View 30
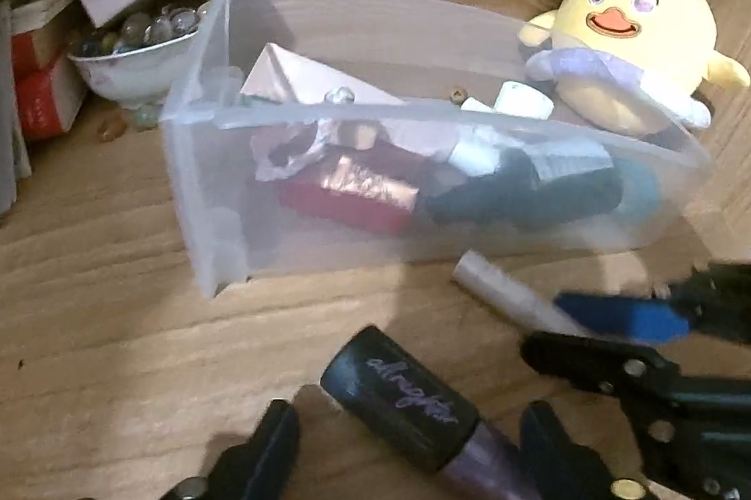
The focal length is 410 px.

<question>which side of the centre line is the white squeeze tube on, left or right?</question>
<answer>Right.</answer>
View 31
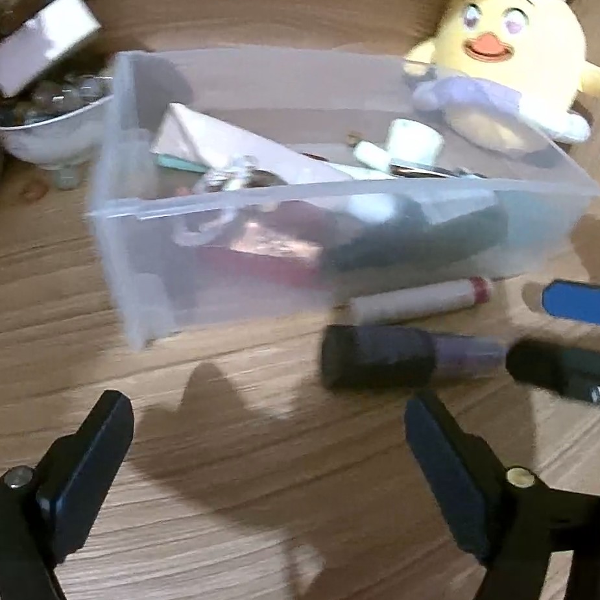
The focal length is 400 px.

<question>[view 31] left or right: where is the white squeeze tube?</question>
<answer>Right.</answer>
